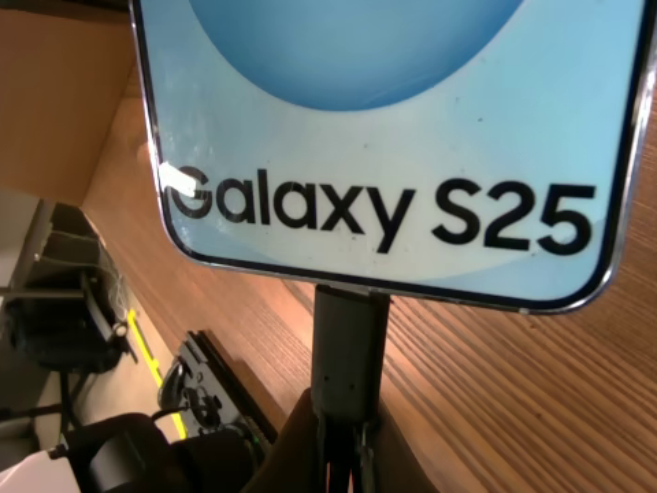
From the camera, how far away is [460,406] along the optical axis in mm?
295

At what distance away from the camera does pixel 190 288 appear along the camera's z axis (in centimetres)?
50.6

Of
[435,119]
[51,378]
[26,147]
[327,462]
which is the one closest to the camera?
[435,119]

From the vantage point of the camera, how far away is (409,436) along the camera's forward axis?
1.038ft

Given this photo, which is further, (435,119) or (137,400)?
(137,400)

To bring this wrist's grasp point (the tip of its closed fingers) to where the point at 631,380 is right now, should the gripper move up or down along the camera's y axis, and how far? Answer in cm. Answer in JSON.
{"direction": "down", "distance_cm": 3.9}

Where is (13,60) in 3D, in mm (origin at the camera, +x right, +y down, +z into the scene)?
(-405, -238, 577)

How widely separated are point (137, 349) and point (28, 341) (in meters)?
0.480

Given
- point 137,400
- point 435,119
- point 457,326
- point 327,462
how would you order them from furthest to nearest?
point 137,400, point 457,326, point 327,462, point 435,119

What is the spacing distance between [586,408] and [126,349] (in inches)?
85.64

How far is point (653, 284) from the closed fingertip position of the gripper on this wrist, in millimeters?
225

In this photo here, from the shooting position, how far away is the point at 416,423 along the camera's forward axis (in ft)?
1.029

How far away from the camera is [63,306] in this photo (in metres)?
2.204

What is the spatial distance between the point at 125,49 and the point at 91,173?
19.6cm

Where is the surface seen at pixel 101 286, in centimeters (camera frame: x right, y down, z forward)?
(-114.7, 20.5, 227.9)

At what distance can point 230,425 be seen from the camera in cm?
39.2

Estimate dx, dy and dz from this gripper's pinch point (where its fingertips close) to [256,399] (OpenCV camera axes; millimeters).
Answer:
(-70, 108, 322)

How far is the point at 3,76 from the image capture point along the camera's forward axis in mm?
578

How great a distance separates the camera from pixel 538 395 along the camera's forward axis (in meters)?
0.265

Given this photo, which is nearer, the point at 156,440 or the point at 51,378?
the point at 156,440

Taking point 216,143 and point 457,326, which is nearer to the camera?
point 216,143

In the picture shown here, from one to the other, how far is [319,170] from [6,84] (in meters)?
0.697

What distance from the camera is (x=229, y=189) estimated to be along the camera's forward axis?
70 mm

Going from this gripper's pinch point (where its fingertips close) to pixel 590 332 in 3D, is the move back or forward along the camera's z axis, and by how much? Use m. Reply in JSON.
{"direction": "forward", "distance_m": 0.157}

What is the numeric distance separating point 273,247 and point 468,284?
0.030 metres

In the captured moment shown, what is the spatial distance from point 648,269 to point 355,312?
235 mm

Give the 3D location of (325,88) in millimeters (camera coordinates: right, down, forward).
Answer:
(0, -21, 59)
